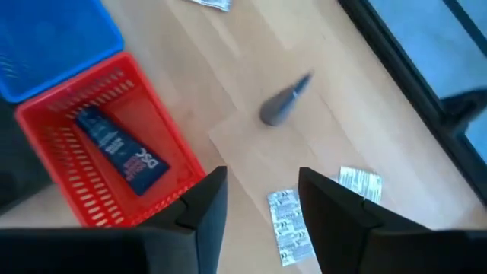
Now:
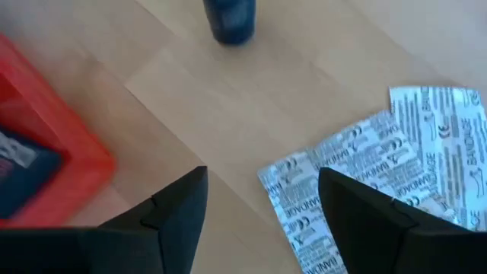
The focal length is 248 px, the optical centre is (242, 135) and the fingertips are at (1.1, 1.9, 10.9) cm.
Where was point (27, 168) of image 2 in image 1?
[152, 168]
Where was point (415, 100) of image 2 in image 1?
[351, 175]
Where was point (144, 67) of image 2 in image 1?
[219, 125]
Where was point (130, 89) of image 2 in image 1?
[209, 135]
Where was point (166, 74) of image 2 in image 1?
[231, 132]
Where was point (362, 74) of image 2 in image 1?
[330, 156]
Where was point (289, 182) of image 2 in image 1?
[281, 203]
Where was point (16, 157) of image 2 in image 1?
[148, 161]
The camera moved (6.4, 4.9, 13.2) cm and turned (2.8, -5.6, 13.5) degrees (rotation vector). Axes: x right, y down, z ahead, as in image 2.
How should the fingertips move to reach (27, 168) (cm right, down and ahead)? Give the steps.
In image 1: (152, 168)
Lens distortion: small
Without the rotation = (152, 168) rotated by (-2.8, 5.6, -13.5) degrees = (189, 196)
Parallax in x = 189 - 27 = 162 px
Pixels from centre = 189 - 242 = -53 px
Depth = (focal length · move right - pixels from centre · move ahead) / parallax = (248 · 6.4 - (-53) · 13.2) / 162 = (1587.2 - (-699.6)) / 162 = 2286.8 / 162 = 14.1 cm
Right of the camera ≈ -12.4 cm
Down from the camera ≈ 1.9 cm
From the fingertips = (right, down, depth) - fingertips = (-12.4, 1.9, 14.1) - (1.1, 1.9, 10.9) = (-13.5, 0.0, 3.2) cm
Between the fingers? no
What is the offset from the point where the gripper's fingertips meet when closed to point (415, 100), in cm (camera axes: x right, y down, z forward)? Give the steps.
In image 1: (351, 175)
Lens distortion: small
Without the rotation = (351, 175) rotated by (-2.8, 5.6, -13.5) degrees = (390, 159)
Parallax in y = 159 - 100 = 59 px
Pixels from centre = 159 - 135 = 24 px
Depth = (focal length · move down - pixels from centre · move ahead) / parallax = (248 · 4.9 - 24 · 13.2) / 59 = (1215.2 - 316.8) / 59 = 898.4 / 59 = 15.2 cm
Right of the camera = (x - centre x) · depth / focal length = (415 - 242) · 15.2 / 248 = 10.6 cm
Down from the camera = (y - centre y) · depth / focal length = (100 - 135) · 15.2 / 248 = -2.1 cm
From the fingertips = (right, down, depth) - fingertips = (10.6, -2.1, 15.2) - (1.1, 1.9, 10.9) = (9.5, -4.0, 4.3) cm
Between the fingers? no
